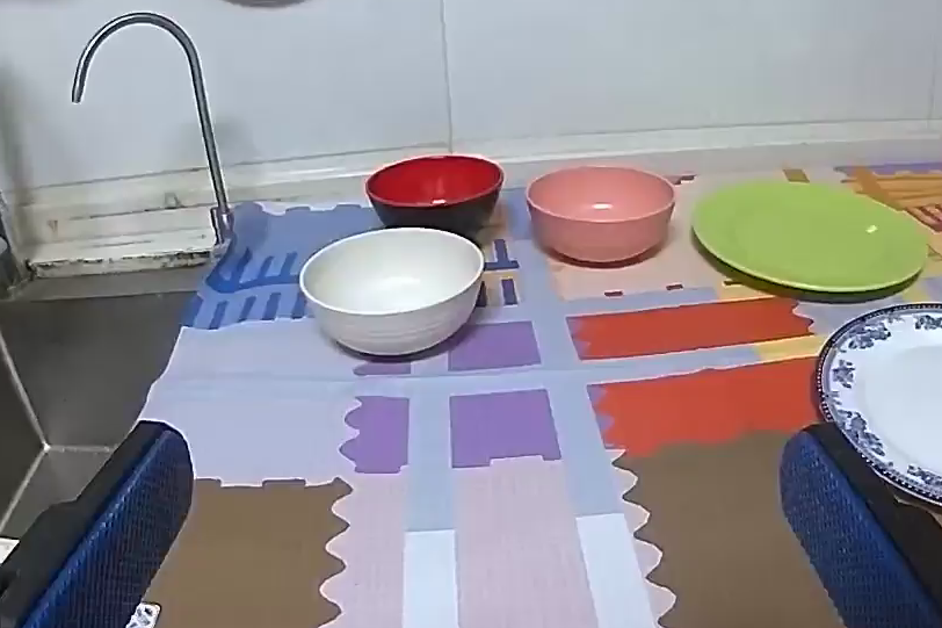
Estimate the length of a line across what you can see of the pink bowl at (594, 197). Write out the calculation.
Physical size ≈ 11.3 cm
Opposite edges: (531, 215), (671, 215)
Size in pixels = 671 - 531 = 140 px
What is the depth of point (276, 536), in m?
0.338
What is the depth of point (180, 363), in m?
0.494
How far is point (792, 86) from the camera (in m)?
0.735
